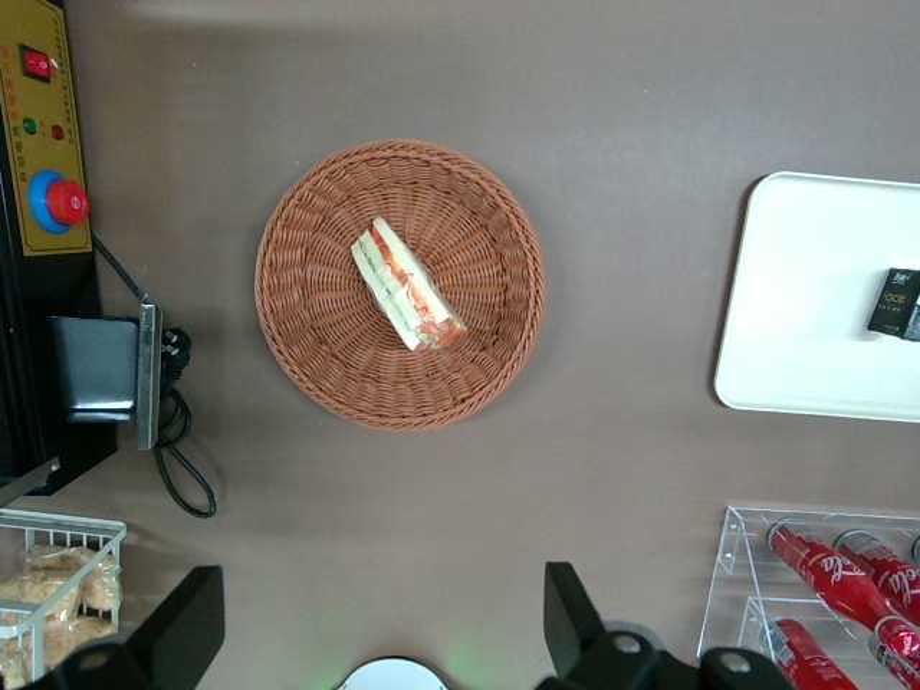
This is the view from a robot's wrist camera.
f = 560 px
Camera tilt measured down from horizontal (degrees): 79 deg
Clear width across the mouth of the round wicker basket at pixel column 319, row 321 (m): 0.271m
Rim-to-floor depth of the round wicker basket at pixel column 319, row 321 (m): 0.046m
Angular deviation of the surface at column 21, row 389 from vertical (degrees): 2 deg
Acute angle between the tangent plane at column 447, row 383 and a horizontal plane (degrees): 39 deg
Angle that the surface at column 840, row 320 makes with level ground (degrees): 0 deg
